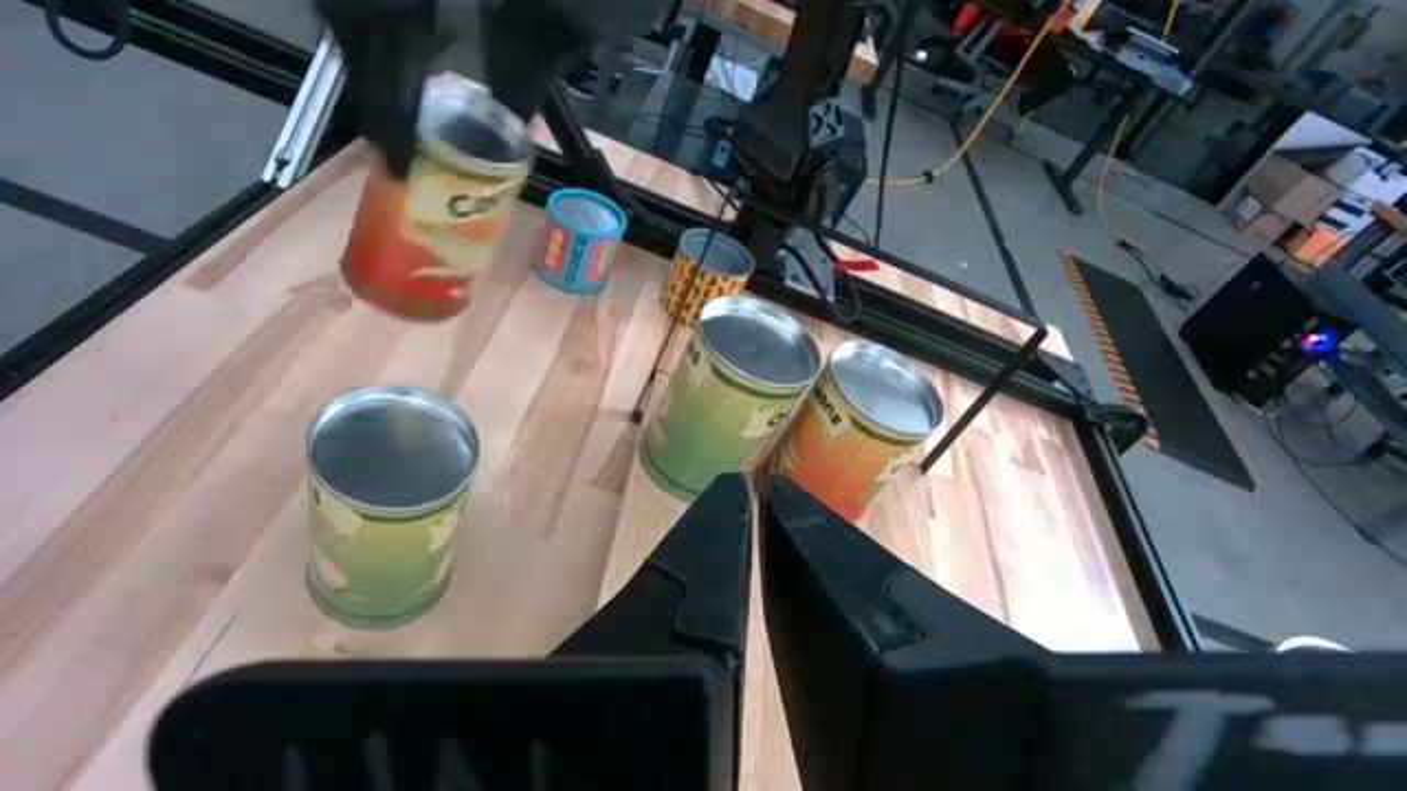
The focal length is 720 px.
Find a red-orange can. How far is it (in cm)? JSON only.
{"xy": [442, 194], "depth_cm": 31.8}
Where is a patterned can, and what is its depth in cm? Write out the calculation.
Location: (708, 273)
Endpoints: (672, 268), (741, 291)
Size in the image = sqrt((741 - 672)^2 + (291 - 268)^2) = 73 px
Physical size ≈ 5.8 cm
Distance = focal length * physical size / size in the image = 720 * 5.8 / 73 = 57.2 cm
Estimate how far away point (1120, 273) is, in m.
3.61
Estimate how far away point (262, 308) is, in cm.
44.4
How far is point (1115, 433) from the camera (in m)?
0.70
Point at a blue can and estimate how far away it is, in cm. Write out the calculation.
Location: (583, 238)
Endpoints: (562, 288), (594, 192)
Size in the image = sqrt((594 - 562)^2 + (288 - 192)^2) = 101 px
Physical size ≈ 8.2 cm
Distance = focal length * physical size / size in the image = 720 * 8.2 / 101 = 58.5 cm
